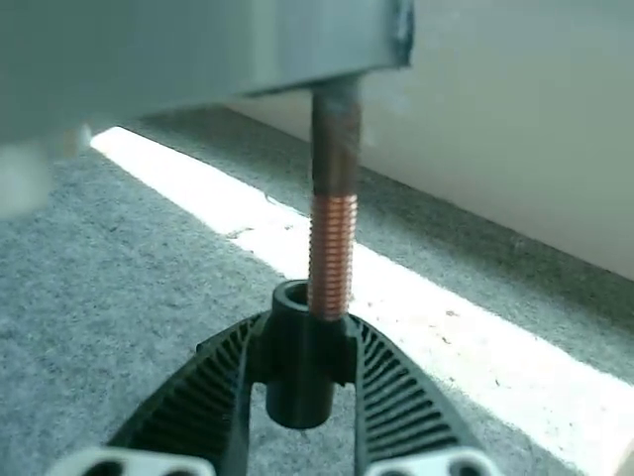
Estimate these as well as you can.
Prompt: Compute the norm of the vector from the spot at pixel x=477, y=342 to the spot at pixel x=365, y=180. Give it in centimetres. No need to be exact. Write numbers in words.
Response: twenty-five centimetres

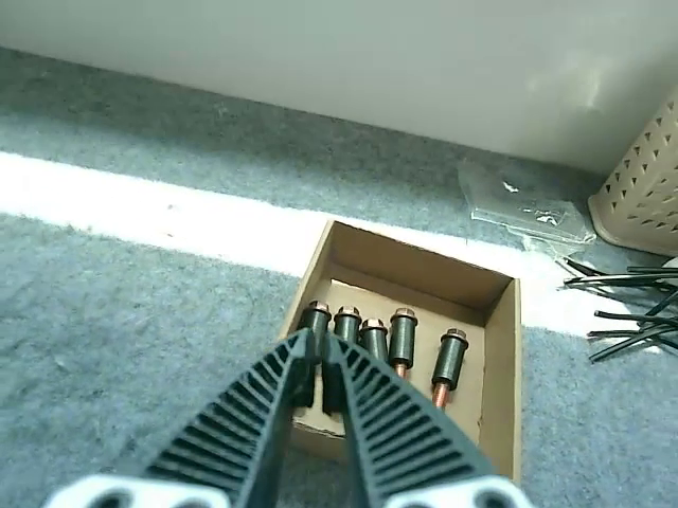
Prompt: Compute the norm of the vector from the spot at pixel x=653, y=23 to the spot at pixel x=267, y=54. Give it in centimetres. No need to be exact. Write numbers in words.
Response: thirty-six centimetres

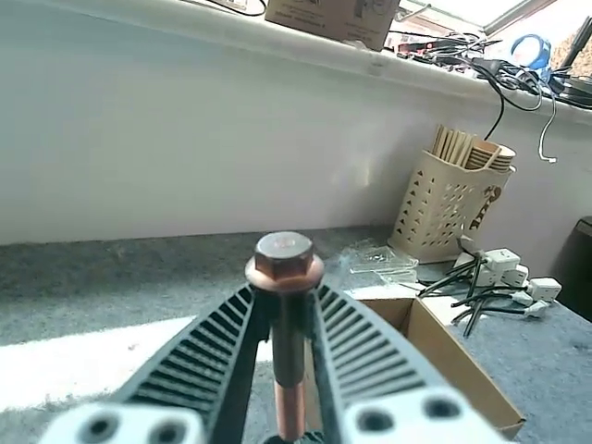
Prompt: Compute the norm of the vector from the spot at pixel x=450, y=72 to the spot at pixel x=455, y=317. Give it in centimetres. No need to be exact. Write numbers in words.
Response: thirty-five centimetres

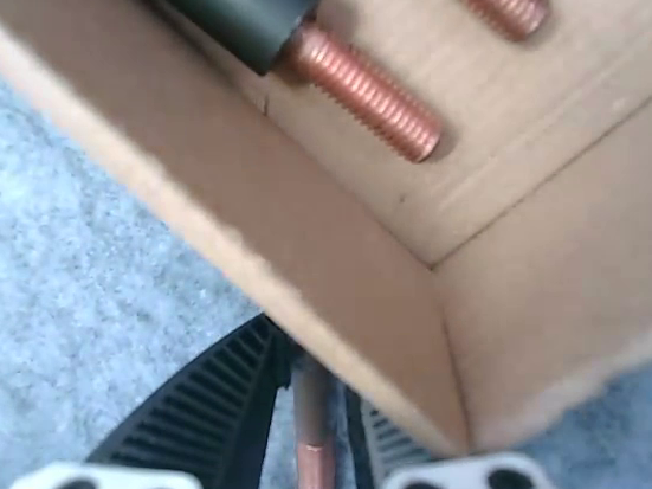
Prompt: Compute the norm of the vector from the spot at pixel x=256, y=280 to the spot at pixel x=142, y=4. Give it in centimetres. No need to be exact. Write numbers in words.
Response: six centimetres

